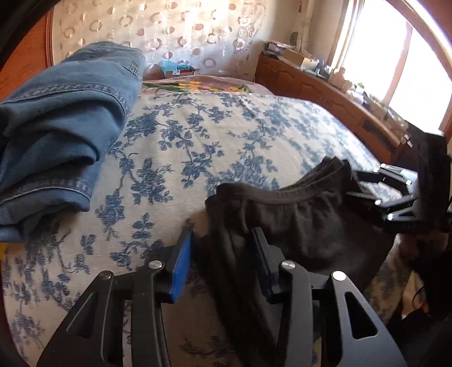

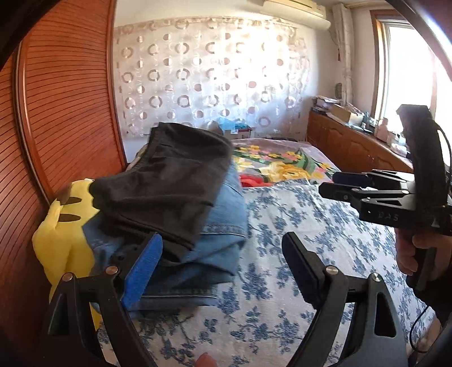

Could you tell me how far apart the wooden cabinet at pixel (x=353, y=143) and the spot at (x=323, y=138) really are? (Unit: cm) 48
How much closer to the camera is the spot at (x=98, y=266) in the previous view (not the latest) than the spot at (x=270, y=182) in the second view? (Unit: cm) 80
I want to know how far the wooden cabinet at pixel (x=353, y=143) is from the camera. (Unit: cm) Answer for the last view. 130
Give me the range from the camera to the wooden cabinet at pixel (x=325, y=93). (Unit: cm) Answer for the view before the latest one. 115
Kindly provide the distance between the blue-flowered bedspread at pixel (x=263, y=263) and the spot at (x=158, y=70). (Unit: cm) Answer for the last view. 203
